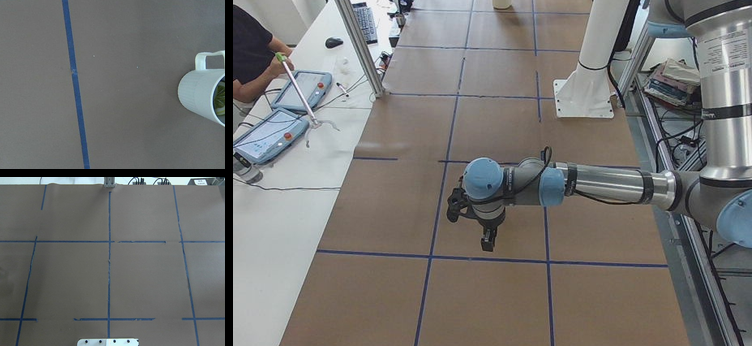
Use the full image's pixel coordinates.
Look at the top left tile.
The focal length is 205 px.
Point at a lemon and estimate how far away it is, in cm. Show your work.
Position in the image: (223, 99)
Edges: (224, 81), (224, 115)
Span in the image = 115 − 81 = 34 px
Real span ≈ 5.4 cm
Distance from the camera = focal length × real span / span in the image = 205 × 5.4 / 34 = 32.6 cm
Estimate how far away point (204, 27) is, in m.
0.36
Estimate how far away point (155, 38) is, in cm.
35.1
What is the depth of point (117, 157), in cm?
36.2
